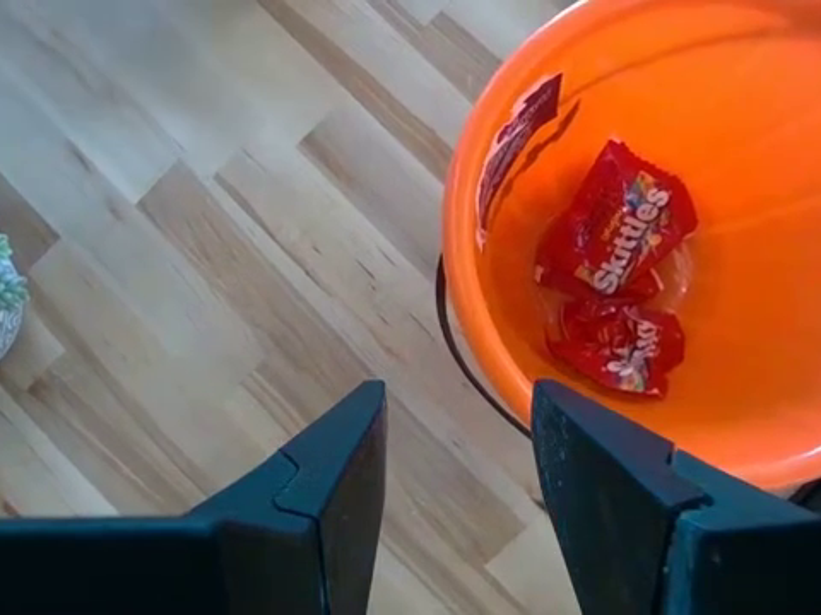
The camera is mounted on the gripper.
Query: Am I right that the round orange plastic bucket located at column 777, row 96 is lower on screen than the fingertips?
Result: No.
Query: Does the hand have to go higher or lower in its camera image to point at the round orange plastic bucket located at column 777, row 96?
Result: Up.
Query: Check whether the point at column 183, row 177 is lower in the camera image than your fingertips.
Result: No.
